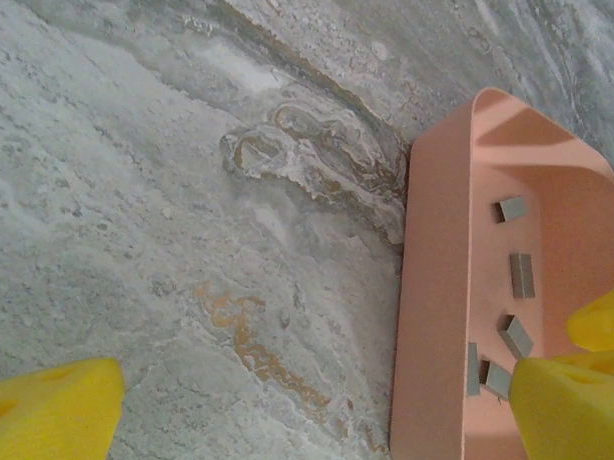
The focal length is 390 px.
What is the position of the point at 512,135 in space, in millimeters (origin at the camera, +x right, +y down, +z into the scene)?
(108, -50, 205)

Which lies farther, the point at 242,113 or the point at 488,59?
the point at 488,59

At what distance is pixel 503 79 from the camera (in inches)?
10.32

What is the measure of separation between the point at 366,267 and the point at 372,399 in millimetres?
57

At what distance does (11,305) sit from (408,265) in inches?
5.86

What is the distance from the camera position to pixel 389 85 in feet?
0.67

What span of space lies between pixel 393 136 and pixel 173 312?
135 millimetres

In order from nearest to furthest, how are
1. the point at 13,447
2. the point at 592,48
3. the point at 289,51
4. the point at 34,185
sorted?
1. the point at 13,447
2. the point at 34,185
3. the point at 289,51
4. the point at 592,48

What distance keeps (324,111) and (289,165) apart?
34 mm

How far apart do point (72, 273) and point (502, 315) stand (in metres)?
0.21

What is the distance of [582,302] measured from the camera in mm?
222

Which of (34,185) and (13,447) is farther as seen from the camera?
(34,185)

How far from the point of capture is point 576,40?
0.33 m

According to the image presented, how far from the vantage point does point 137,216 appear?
133 millimetres

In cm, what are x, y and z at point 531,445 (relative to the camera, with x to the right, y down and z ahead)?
(4.9, 4.7, 8.4)

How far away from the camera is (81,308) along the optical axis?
0.394 feet

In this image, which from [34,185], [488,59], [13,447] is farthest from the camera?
[488,59]

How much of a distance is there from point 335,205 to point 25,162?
11.3 cm

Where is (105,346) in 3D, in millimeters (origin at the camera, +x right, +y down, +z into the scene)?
(-63, 36, 122)

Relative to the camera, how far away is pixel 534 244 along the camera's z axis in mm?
246

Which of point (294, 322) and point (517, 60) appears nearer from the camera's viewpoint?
point (294, 322)

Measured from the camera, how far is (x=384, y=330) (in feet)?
0.58

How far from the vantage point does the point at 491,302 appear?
0.708 ft
